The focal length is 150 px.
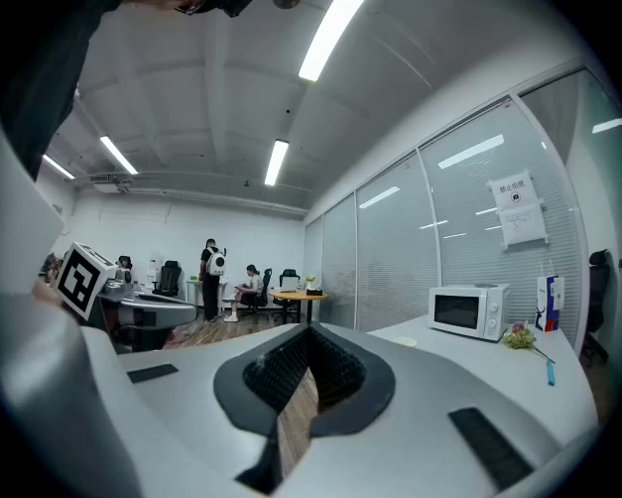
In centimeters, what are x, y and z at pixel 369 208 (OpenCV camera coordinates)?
(76.7, -52.7, 185.9)

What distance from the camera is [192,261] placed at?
3053mm

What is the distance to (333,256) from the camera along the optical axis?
2565 mm

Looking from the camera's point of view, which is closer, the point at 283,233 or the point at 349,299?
the point at 349,299

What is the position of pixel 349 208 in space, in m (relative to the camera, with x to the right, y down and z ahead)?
(0.607, -0.631, 2.271)

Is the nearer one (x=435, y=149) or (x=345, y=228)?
(x=435, y=149)

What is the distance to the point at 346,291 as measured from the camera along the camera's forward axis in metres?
2.12

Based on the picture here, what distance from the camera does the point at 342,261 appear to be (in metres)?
2.31

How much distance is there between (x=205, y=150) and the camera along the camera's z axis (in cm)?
267.5

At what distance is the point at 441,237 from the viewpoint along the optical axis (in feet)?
3.27

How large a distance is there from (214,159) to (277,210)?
207.8 cm

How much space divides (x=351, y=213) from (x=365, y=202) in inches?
12.31

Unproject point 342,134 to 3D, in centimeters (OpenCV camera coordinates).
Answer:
(58.7, -211.4, 234.4)

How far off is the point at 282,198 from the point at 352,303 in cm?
326.9

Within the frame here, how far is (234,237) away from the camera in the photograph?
3.51 metres

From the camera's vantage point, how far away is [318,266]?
306.3cm

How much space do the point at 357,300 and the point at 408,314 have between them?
74.6 centimetres

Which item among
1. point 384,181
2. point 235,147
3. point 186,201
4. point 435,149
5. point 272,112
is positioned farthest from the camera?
point 186,201

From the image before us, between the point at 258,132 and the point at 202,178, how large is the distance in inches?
85.31

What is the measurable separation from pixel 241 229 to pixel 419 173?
3.73 m

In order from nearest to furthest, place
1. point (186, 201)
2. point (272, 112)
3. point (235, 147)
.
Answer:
point (272, 112) < point (235, 147) < point (186, 201)

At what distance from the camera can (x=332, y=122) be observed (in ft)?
6.94

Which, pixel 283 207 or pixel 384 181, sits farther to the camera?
pixel 283 207
